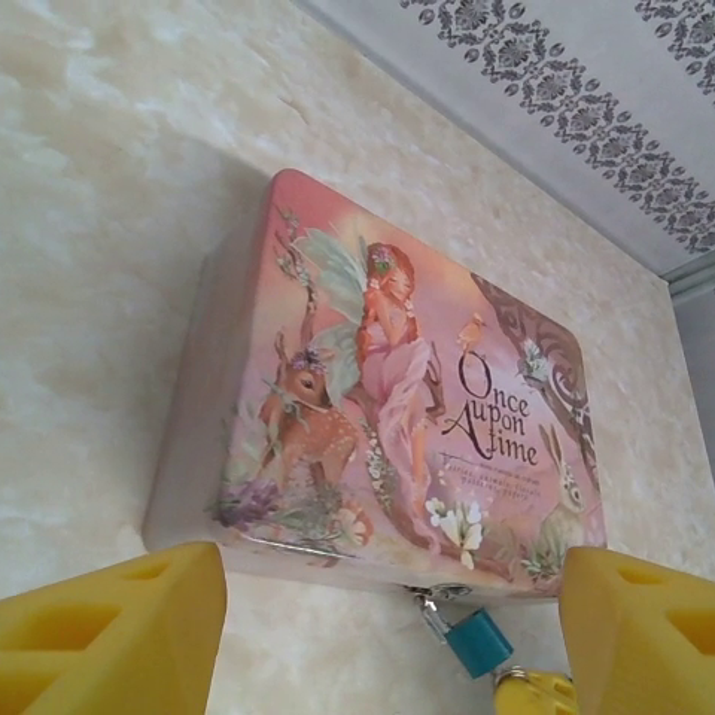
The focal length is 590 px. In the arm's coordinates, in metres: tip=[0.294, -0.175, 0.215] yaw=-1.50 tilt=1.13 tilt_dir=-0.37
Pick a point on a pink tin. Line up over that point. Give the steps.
Pink tin: at (413, 404)
Where the gripper would land: (46, 635)
Gap right in the image ≈ 0.113 m
Gap up in the image ≈ 0.103 m
Image right, in the arm's axes = (cos(yaw), sin(yaw)) = (cos(-1.50), sin(-1.50)) = (0.071, -0.997)
Image up, in the arm's axes = (-sin(yaw), cos(yaw)) = (0.997, 0.071)
Move = gap right × image right + gap up × image up = 0.113 × (0.071, -0.997) + 0.103 × (0.997, 0.071) = (0.111, -0.105) m
New position = tip + move = (0.294, -0.175) + (0.111, -0.105) = (0.405, -0.280) m
Length of the move = √(0.111² + (-0.105)²) = 0.153 m
Lined up to begin with (within 0.02 m)? 0.153 ≥ 0.02, so no
